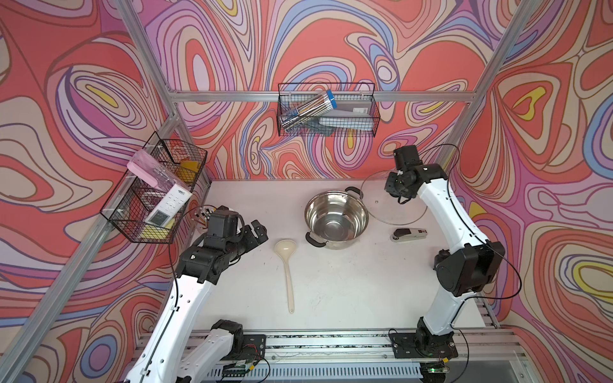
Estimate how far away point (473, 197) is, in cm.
94.6
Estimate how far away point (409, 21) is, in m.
0.758
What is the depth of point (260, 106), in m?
0.971
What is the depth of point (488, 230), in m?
0.858
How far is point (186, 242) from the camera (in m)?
1.041
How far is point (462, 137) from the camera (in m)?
1.023
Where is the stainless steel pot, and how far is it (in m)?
(335, 219), 1.068 m
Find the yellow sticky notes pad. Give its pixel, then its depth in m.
(147, 232), 0.737 m
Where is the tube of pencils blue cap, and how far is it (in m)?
(300, 116), 0.811 m
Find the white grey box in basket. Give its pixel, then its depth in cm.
(355, 114), 89.8 cm
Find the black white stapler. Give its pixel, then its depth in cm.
(399, 235), 96.9 cm
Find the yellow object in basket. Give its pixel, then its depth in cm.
(188, 169), 79.1 cm
